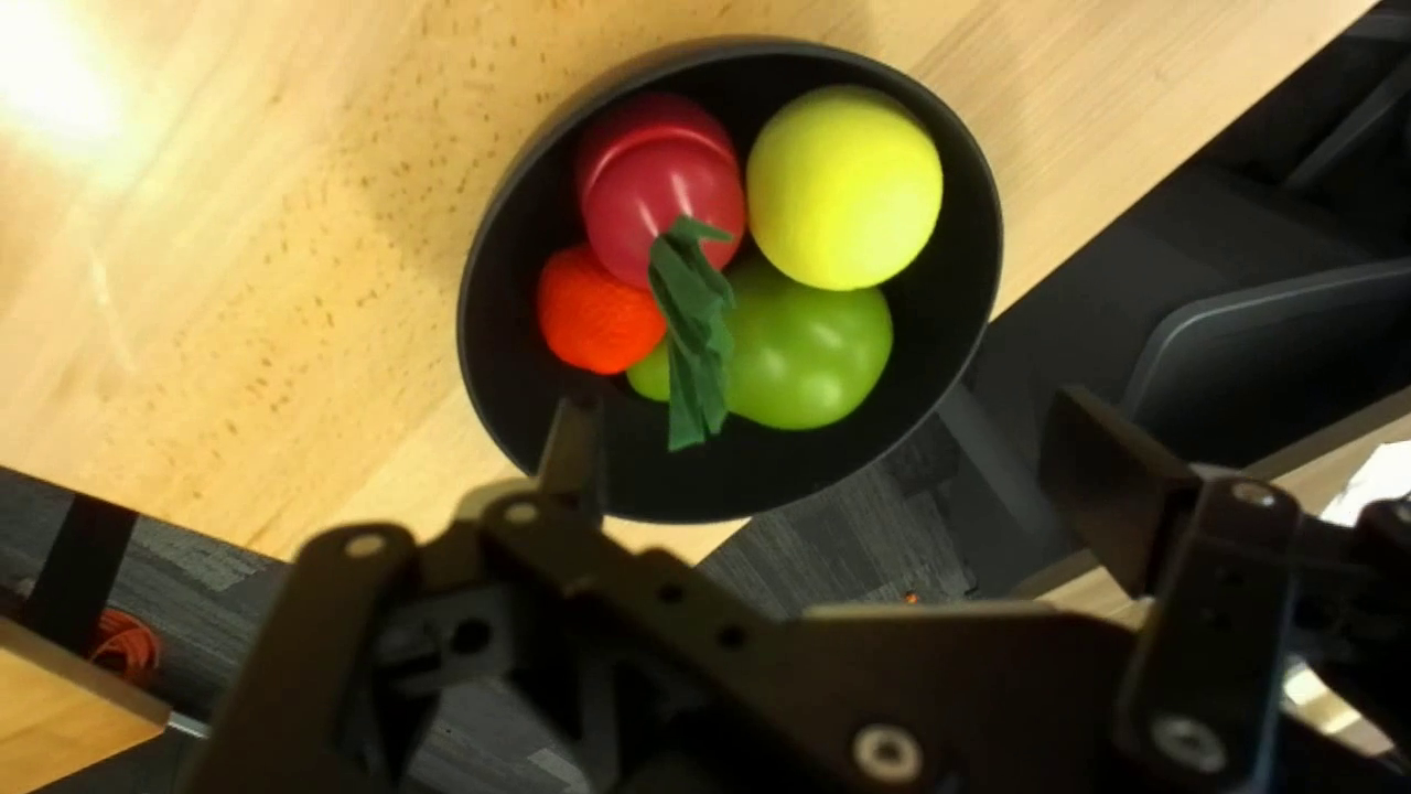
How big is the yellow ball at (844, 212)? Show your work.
True size ≈ 5.6 cm
Endpoints: (844, 85), (844, 289)
Apparent size = 289 - 85 = 204 px
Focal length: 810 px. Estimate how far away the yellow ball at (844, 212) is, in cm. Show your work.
Depth = focal length * true size / apparent size = 810 * 5.6 / 204 = 22.2 cm
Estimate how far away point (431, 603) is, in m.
0.099
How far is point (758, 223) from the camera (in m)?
0.240
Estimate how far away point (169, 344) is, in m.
0.276
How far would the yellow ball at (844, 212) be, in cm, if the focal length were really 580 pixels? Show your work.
Depth = focal length * true size / apparent size = 580 * 5.6 / 204 = 15.9 cm
